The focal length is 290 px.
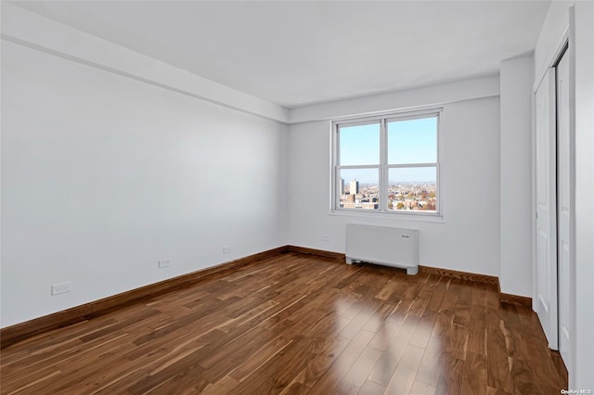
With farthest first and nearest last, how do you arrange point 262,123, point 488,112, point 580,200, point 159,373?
point 262,123, point 488,112, point 159,373, point 580,200

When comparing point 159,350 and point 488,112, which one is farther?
point 488,112

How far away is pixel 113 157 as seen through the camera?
10.2 ft

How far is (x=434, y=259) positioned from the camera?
431cm

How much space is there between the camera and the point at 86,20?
2.58 m

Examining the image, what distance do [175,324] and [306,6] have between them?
3.03 m

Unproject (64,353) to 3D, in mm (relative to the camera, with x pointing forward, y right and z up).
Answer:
(2221, -1804, -1213)

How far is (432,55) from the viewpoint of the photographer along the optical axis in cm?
320

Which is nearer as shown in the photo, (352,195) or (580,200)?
(580,200)

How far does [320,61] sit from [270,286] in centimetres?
287

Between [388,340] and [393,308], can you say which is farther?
[393,308]

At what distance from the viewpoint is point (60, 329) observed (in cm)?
260

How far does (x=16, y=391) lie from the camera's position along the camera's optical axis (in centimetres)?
179

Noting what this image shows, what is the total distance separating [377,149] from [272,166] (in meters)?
1.94

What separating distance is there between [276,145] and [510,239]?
3935mm

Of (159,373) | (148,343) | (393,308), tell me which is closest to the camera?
(159,373)

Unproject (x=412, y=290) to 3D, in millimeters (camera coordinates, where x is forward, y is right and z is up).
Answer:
(3611, 1458, -1177)

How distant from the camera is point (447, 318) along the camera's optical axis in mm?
2842

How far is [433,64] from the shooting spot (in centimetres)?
346

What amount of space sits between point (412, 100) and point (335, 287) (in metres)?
2.99

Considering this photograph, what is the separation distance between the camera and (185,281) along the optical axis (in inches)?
152

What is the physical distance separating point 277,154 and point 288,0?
3.44 metres

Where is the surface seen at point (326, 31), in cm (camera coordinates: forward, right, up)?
(271, 28, 157)
